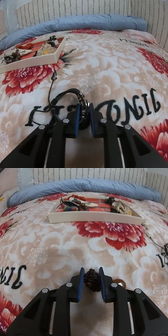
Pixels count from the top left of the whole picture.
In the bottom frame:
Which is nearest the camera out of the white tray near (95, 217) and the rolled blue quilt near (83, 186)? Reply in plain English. Looking at the white tray near (95, 217) and the rolled blue quilt near (83, 186), the camera sits closer to the white tray.
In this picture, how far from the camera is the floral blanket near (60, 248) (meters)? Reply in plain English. The floral blanket near (60, 248) is at a depth of 0.165 m.
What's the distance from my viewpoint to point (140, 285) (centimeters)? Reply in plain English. The estimated depth of point (140, 285) from the camera is 10.9 cm.
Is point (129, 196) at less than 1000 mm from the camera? Yes
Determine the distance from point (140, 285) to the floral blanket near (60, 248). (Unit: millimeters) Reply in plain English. The distance of point (140, 285) from the floral blanket near (60, 248) is about 175 mm.
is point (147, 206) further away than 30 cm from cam Yes
